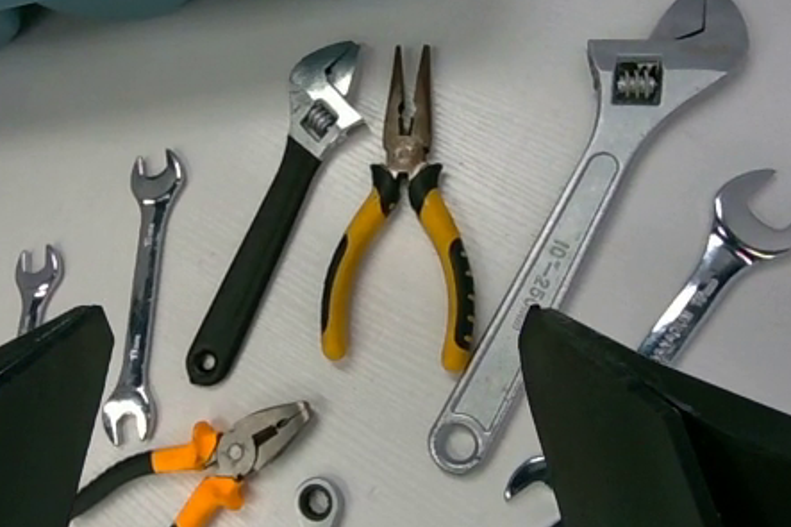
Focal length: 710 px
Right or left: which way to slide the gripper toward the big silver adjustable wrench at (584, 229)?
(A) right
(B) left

(A)

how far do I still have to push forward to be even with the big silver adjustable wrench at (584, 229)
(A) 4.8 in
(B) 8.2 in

(A)

